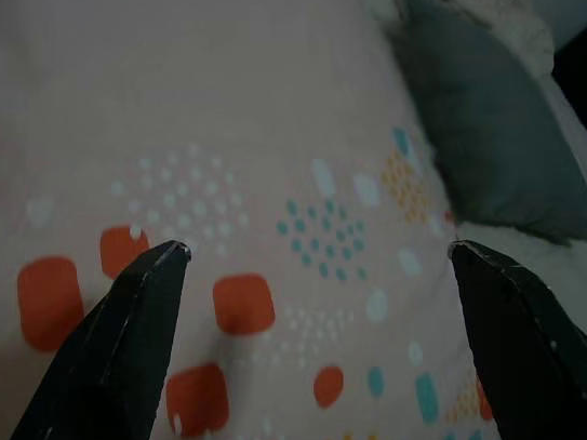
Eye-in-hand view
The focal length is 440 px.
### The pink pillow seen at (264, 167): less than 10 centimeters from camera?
no

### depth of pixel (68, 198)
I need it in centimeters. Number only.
19.4

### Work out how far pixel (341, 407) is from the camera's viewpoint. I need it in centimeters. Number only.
22.8

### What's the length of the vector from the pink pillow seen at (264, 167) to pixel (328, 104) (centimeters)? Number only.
9.2

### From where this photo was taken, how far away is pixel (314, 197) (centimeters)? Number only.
27.1

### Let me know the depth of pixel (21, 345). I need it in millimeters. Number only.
166

